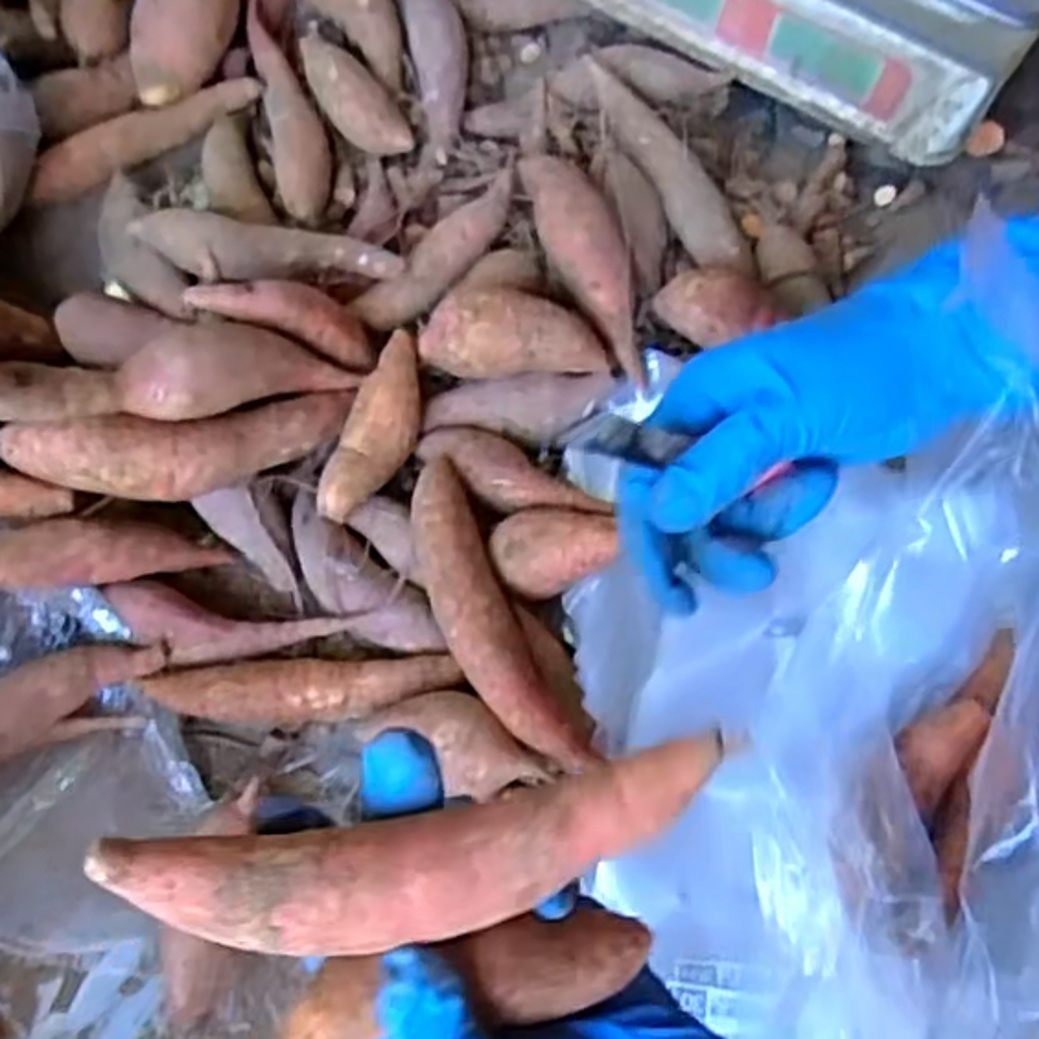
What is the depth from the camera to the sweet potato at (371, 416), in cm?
48.5
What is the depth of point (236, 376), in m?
0.447
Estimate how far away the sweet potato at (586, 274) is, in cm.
49.3
